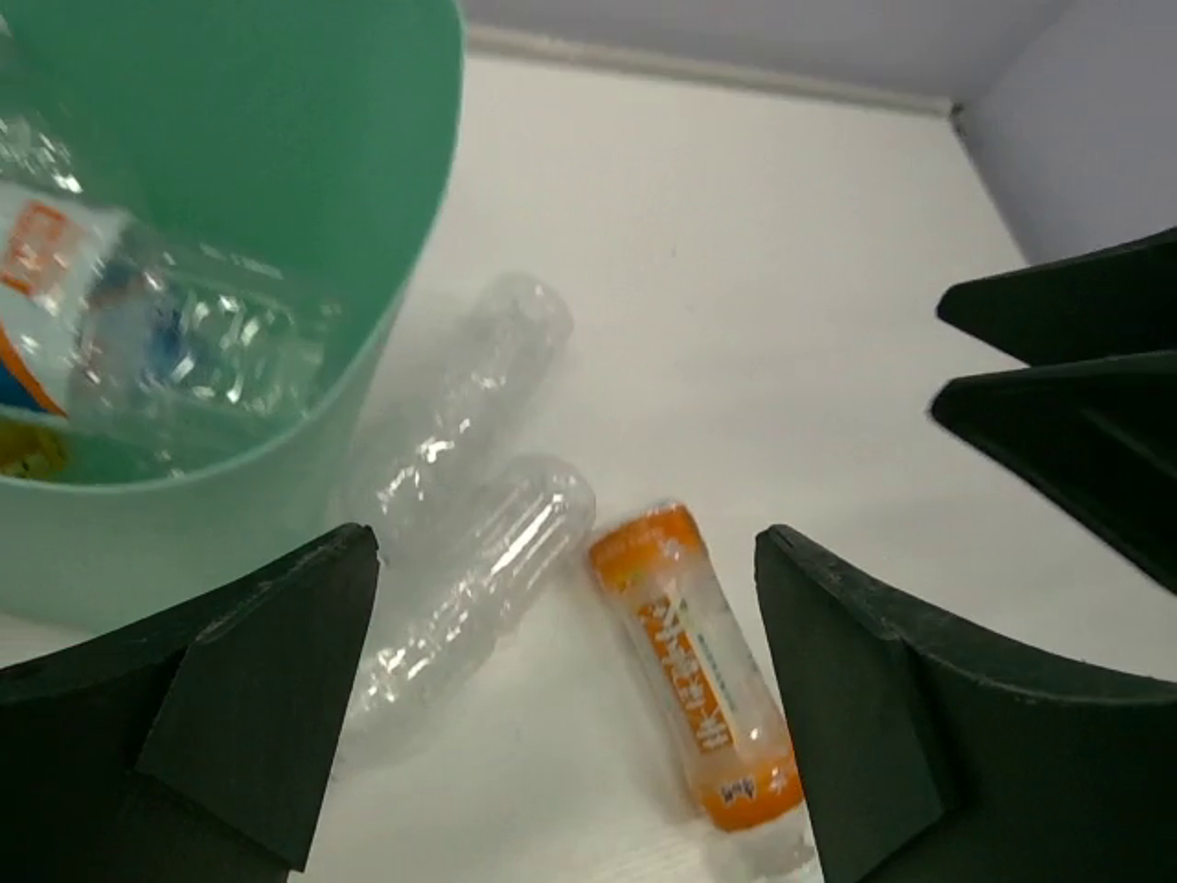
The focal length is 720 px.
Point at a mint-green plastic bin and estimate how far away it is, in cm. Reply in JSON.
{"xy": [284, 129], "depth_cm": 28.2}
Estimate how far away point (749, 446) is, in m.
0.53
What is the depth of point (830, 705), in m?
0.10
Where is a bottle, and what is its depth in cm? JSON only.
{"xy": [651, 561], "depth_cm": 39.5}
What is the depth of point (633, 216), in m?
0.58
